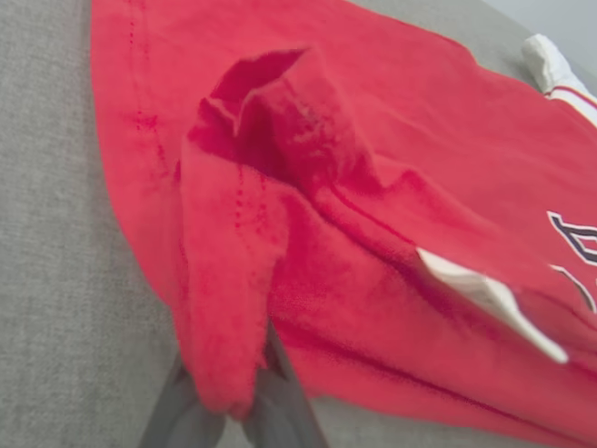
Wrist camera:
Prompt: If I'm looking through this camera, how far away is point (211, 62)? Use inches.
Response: Around 6.4 in

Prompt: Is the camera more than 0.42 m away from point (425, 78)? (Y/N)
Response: N

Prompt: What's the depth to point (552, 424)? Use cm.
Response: Around 17.8 cm

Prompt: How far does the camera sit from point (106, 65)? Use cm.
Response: Around 14.2 cm

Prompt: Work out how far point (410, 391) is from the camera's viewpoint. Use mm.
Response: Around 149 mm

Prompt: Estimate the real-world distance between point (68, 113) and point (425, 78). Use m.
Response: Around 0.179 m

